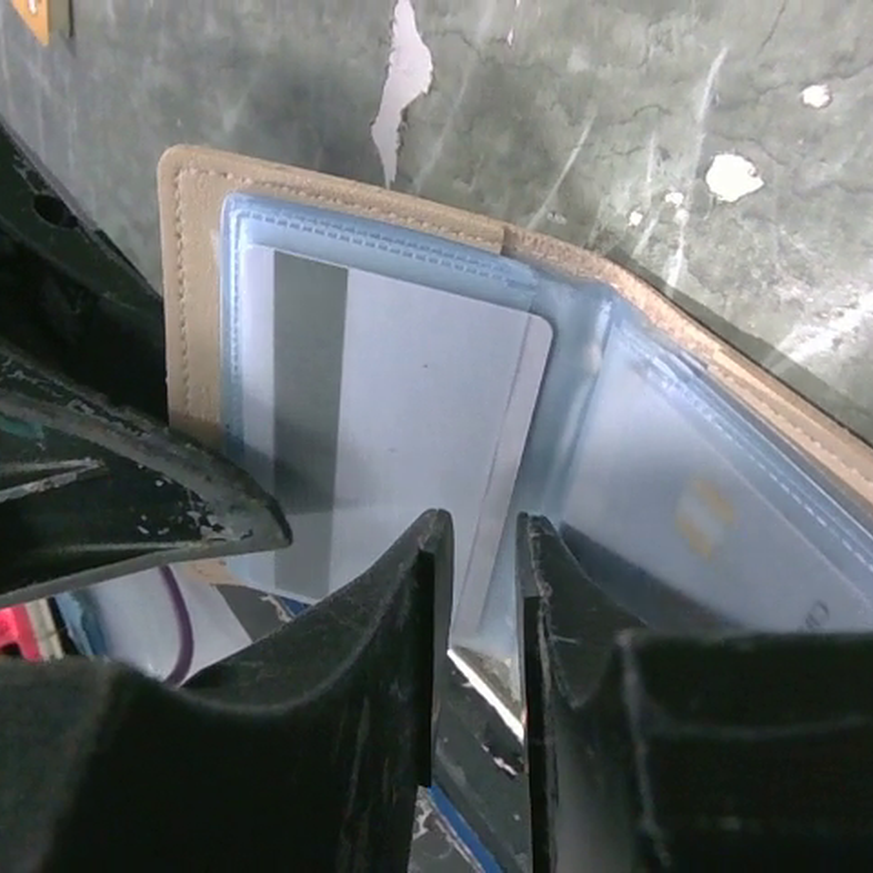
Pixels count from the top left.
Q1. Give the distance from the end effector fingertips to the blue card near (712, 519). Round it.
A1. Roughly 0.05 m

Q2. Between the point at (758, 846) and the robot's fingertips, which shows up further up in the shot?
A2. The robot's fingertips

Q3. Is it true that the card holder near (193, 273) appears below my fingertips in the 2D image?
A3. No

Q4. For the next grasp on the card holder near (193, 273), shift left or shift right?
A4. Left

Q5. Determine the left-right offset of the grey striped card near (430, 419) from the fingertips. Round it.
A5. 0.01 m to the left

